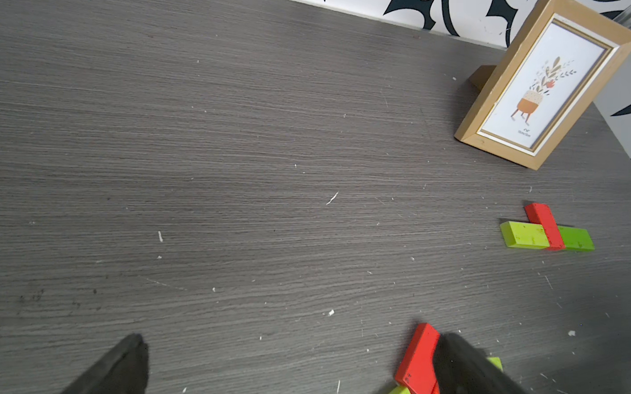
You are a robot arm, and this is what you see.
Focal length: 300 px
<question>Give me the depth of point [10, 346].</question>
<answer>around 20 cm</answer>
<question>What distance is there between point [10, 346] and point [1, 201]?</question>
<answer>around 11 cm</answer>
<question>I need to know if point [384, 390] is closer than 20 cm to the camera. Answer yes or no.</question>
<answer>no</answer>
